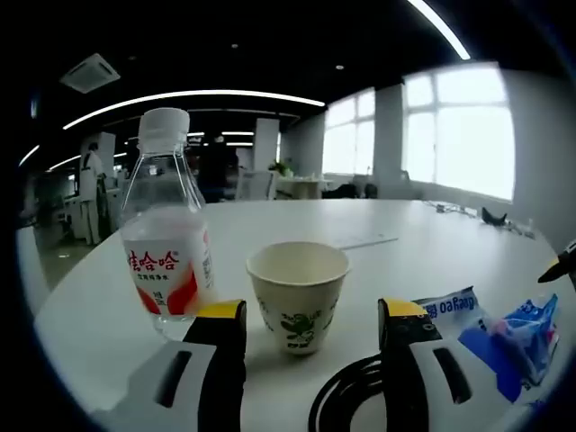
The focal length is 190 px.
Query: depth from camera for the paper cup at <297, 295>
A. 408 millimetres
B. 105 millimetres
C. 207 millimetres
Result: B.
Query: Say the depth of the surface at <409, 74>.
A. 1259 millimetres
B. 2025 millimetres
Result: B.
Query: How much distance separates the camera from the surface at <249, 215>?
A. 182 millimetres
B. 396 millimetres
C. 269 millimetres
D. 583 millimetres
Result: D.
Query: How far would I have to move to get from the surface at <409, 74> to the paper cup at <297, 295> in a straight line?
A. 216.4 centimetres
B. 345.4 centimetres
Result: B.
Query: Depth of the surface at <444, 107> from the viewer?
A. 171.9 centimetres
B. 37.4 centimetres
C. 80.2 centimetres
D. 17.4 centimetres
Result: A.
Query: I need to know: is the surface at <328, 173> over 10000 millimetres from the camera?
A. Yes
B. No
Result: B.
